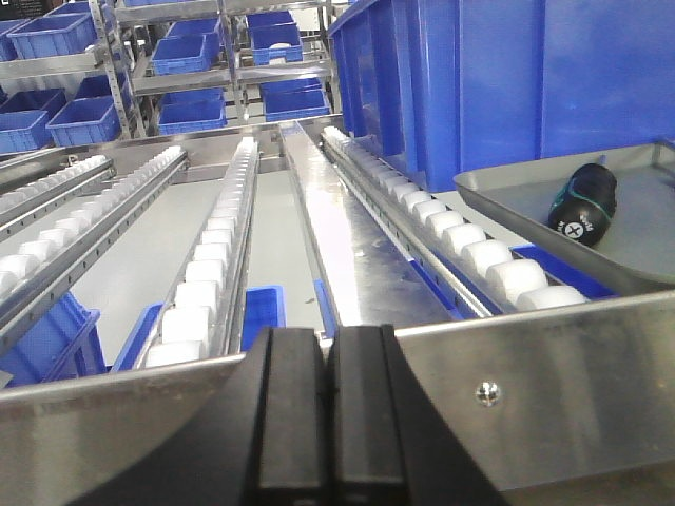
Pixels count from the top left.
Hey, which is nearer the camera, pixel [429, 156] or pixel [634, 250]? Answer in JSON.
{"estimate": "pixel [634, 250]"}
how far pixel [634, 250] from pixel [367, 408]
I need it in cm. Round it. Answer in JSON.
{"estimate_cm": 27}
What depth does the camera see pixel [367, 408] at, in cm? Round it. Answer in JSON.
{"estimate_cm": 8}
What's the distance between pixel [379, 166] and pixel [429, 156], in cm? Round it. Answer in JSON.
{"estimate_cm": 18}
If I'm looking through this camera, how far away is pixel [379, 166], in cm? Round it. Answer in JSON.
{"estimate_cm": 59}
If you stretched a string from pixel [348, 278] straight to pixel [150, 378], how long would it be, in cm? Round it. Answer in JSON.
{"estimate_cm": 14}
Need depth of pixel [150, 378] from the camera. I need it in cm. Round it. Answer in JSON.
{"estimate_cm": 15}
